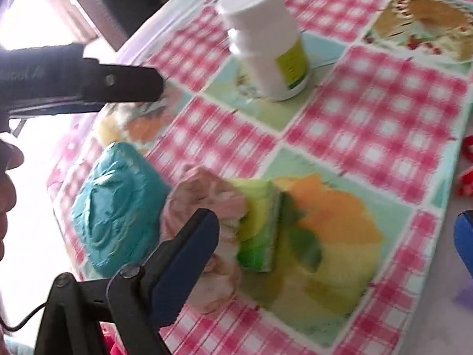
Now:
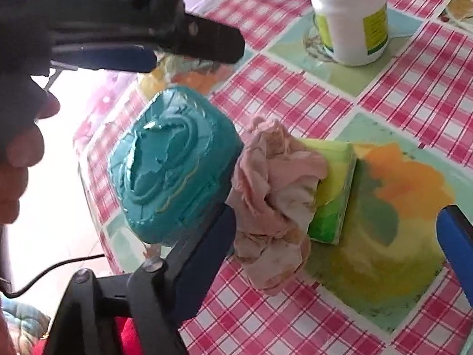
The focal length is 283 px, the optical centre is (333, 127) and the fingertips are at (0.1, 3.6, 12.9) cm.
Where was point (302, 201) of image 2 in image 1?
[223, 238]
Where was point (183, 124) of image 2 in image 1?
[122, 180]
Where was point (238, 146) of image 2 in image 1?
[164, 197]
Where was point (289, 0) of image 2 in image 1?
[223, 37]
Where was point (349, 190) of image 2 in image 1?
[275, 222]
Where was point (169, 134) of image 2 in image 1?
[112, 189]
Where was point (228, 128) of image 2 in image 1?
[155, 182]
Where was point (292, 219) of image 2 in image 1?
[217, 254]
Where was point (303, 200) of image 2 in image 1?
[224, 237]
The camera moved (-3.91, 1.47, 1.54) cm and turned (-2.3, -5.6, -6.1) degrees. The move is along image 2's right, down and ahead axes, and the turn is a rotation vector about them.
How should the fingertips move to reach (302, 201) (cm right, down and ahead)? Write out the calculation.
Match in image 1: (223, 238)
Lens distortion: too large to triangulate
Depth by eye ≈ 13.9 cm
Right of the camera = (x − centre x) × depth ÷ focal length = (302 − 333) × 13.9 ÷ 283 = -1.5 cm
Down from the camera = (y − centre y) × depth ÷ focal length = (201 − 127) × 13.9 ÷ 283 = 3.6 cm
Offset = (right, down, depth) − fingertips = (-1.5, 3.6, 13.9) − (0.1, 3.6, 12.9) = (-1.6, 0.0, 1.0) cm
If I closed now, would that point be between the fingertips? maybe
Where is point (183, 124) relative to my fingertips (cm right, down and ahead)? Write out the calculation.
Match in image 1: (122, 180)
Lens distortion: too large to triangulate
Depth by eye ≈ 13.1 cm
Right of the camera ≈ -7.8 cm
Down from the camera ≈ -0.2 cm
Offset = (right, down, depth) − fingertips = (-7.8, -0.2, 13.1) − (0.1, 3.6, 12.9) = (-7.9, -3.8, 0.2) cm
If I closed now, would that point be between the fingertips? no
